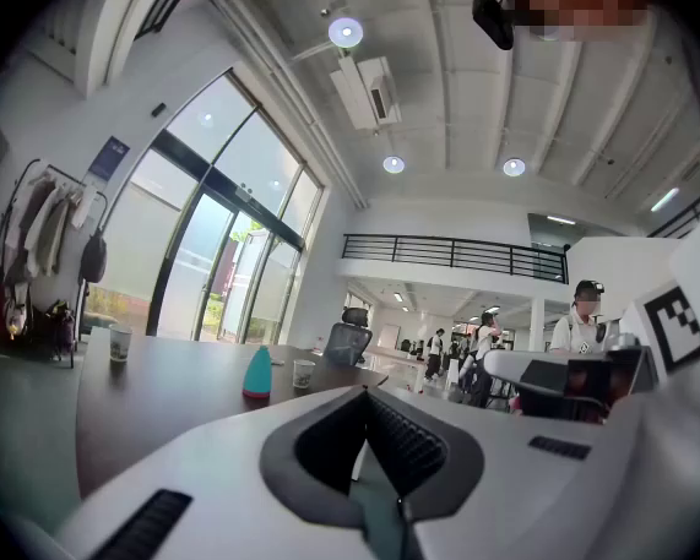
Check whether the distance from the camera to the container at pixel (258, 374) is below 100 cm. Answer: yes
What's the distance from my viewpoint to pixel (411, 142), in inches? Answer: 162.1 in
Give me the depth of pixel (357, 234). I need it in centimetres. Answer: 530.1 cm
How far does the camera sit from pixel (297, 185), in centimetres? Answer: 396.4 cm
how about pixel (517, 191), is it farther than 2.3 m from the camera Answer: yes
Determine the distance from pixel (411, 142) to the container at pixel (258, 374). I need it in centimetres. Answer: 564.8 cm
